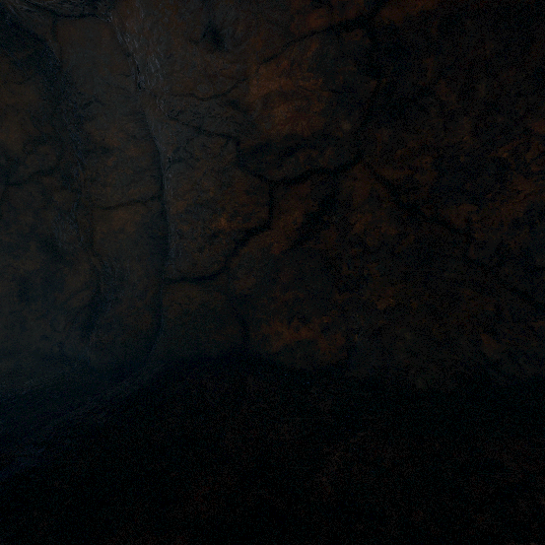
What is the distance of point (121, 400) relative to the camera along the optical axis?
3.03 m

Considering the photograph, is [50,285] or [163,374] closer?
[163,374]

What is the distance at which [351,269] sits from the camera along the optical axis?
3.99 m

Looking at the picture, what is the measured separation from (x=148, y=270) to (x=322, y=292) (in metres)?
2.67

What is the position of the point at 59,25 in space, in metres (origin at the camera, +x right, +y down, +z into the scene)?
(-2.70, -3.12, 4.15)

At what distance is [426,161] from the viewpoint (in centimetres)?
377

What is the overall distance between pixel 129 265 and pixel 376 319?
376 cm

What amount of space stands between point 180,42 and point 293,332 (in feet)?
12.6

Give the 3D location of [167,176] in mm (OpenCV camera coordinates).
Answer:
(-1579, -1418, 4789)

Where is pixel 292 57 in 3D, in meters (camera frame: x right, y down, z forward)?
(0.24, -2.57, 3.89)

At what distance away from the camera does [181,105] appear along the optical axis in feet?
14.2

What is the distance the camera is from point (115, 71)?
4.47 meters

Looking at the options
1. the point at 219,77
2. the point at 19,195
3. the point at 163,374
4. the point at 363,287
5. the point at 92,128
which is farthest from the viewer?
the point at 19,195

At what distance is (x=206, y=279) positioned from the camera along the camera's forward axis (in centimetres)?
456

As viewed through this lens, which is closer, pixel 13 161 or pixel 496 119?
pixel 496 119

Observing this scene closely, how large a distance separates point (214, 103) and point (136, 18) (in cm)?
128

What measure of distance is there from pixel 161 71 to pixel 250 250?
2.61 metres

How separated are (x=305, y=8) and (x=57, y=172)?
461 centimetres

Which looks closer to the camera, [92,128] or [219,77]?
[219,77]

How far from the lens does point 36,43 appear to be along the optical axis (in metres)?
4.42

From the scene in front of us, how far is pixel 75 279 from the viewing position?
5517mm

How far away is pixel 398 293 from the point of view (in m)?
3.47

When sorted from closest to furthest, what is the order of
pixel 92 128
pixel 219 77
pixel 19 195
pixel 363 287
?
pixel 363 287 → pixel 219 77 → pixel 92 128 → pixel 19 195
